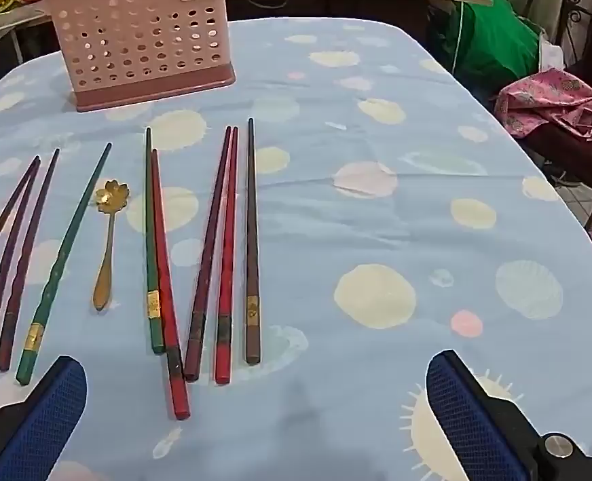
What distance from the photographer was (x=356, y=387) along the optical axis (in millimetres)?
201

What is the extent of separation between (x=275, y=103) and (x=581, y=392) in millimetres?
355

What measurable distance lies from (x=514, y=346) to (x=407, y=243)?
97 millimetres

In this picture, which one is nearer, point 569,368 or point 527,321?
point 569,368

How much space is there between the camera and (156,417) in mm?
187

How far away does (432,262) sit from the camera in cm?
25.8

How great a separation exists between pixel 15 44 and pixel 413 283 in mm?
954

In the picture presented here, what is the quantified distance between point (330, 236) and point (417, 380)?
0.111 meters

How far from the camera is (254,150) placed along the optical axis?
1.125ft

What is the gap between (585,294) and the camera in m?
0.237

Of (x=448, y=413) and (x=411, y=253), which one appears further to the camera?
(x=411, y=253)

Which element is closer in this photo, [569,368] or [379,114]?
[569,368]

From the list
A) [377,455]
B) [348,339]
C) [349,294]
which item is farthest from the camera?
[349,294]

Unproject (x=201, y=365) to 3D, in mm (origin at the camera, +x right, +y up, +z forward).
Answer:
(-48, -65, 208)

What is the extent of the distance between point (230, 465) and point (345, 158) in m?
0.244

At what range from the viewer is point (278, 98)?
16.08 inches

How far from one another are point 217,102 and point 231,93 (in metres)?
0.023

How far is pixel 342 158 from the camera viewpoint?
1.096 ft

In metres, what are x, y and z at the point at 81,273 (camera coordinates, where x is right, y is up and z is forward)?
(-0.140, -0.022, 0.251)

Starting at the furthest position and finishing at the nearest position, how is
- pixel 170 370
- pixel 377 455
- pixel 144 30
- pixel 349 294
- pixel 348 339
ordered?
pixel 144 30
pixel 349 294
pixel 348 339
pixel 170 370
pixel 377 455

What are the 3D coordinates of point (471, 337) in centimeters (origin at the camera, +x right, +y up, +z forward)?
(10.0, -5.4, 21.9)

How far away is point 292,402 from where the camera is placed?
0.640ft

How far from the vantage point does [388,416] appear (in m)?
0.189
